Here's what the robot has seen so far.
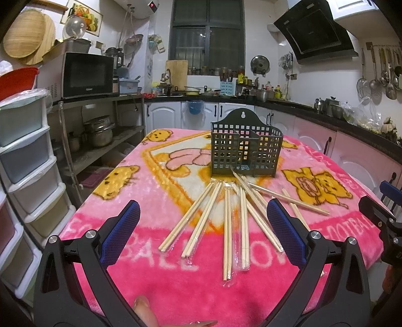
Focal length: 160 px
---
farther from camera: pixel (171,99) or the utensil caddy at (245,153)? Pixel (171,99)
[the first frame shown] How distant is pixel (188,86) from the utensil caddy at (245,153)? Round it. Around 175 centimetres
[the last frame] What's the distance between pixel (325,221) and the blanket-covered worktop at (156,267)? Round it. Around 30 centimetres
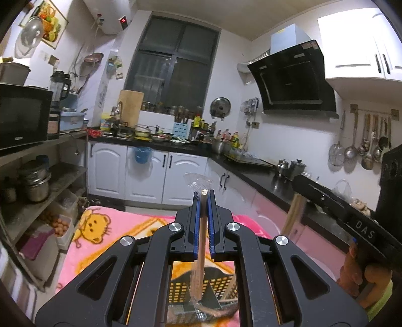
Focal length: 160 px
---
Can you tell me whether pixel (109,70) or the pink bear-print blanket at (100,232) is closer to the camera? The pink bear-print blanket at (100,232)
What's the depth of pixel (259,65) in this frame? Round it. Around 122 centimetres
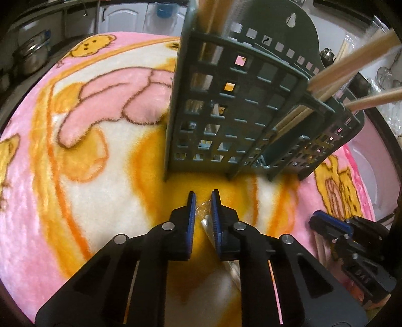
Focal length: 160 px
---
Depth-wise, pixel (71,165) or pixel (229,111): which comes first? Pixel (229,111)
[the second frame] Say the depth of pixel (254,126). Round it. Around 183 centimetres
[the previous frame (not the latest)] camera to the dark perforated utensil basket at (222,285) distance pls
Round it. Around 28 centimetres
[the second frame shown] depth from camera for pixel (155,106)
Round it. Around 190 centimetres
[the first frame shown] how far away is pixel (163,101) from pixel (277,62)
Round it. Around 180 centimetres
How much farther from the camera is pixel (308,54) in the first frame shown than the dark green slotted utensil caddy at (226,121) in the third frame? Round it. 92 centimetres
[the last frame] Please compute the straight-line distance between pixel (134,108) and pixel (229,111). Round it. Around 12 centimetres
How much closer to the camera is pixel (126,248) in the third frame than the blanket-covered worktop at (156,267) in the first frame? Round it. 10 centimetres
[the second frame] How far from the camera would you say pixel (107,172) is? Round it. Around 136 centimetres
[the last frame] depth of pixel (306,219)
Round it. Around 14 centimetres
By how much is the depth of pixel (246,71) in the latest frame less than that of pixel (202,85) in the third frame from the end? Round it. 194 centimetres
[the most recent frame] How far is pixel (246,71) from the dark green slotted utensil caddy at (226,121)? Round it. Around 3 centimetres
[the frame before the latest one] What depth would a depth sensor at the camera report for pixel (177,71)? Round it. Around 191 centimetres
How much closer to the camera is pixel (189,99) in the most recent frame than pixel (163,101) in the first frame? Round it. 153 centimetres
